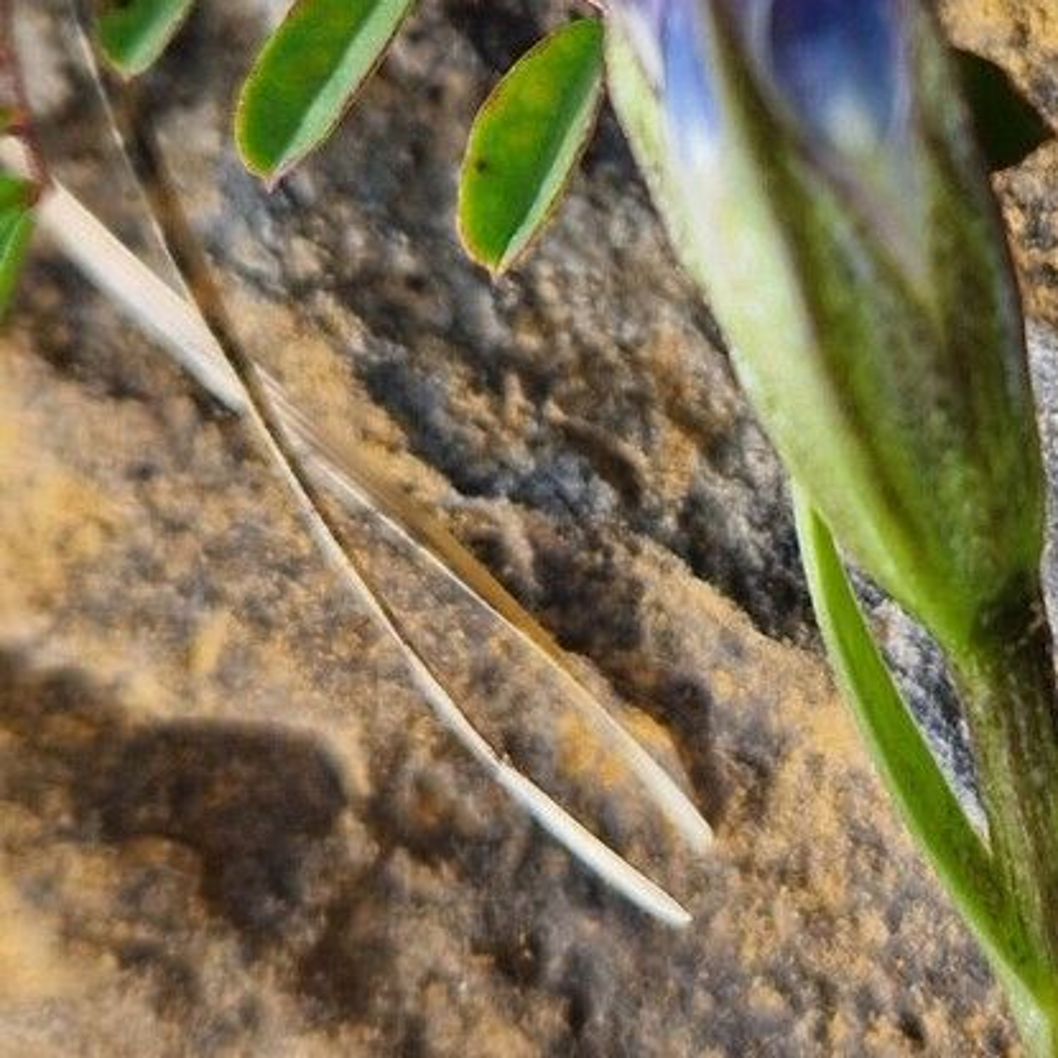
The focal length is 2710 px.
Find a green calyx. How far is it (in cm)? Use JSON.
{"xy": [865, 325], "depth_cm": 8.0}
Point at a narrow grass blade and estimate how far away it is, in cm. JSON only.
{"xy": [353, 483], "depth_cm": 11.4}
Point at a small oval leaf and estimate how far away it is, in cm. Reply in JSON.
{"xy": [529, 144], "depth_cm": 10.0}
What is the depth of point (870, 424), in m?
0.081
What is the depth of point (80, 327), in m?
0.120
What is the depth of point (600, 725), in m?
0.113
